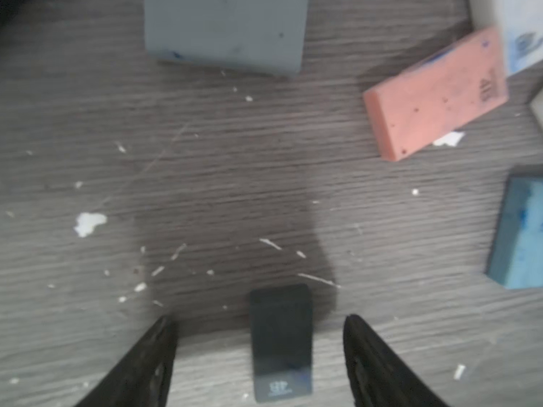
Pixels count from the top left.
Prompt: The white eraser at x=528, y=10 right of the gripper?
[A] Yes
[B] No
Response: [A]

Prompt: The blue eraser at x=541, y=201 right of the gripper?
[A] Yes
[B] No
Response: [A]

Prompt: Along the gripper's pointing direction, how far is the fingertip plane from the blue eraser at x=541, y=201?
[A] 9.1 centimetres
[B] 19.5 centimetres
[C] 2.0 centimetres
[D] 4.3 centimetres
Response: [C]

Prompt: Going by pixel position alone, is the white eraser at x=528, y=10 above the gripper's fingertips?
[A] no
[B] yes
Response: [B]

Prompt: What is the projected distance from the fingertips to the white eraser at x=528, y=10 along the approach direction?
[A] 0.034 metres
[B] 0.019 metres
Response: [A]

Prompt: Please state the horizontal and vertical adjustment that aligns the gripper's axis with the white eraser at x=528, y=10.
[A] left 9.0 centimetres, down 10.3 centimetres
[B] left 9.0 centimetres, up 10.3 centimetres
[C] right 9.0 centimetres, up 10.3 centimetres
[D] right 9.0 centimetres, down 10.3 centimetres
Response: [C]

